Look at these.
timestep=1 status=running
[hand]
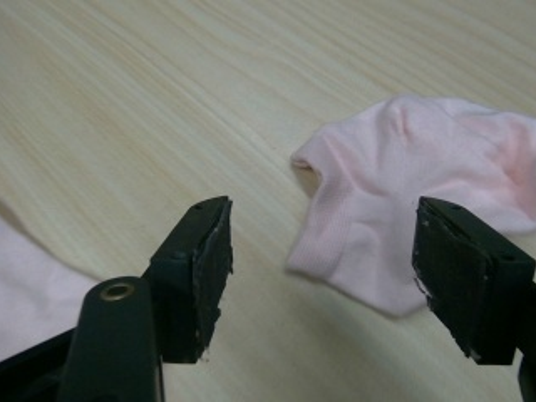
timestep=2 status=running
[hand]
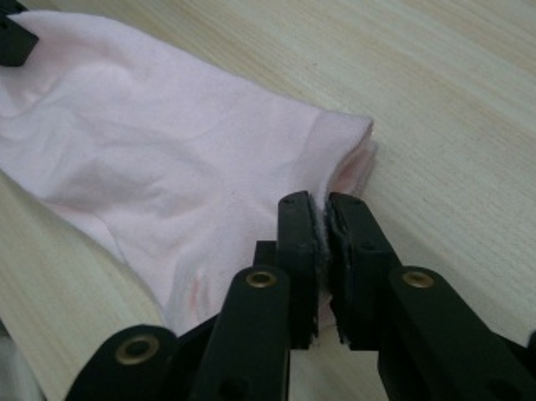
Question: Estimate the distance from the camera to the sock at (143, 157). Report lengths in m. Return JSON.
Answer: {"estimate_m": 0.120}

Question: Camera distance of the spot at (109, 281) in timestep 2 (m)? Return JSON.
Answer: {"estimate_m": 0.146}

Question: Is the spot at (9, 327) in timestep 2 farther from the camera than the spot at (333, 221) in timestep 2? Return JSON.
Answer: {"estimate": true}

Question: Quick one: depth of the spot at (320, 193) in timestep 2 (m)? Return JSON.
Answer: {"estimate_m": 0.098}

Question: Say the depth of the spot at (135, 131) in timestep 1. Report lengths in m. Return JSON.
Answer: {"estimate_m": 0.178}

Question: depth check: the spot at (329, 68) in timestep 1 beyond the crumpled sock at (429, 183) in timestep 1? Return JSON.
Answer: {"estimate": true}

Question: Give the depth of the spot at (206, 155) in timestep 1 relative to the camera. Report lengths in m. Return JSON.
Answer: {"estimate_m": 0.170}

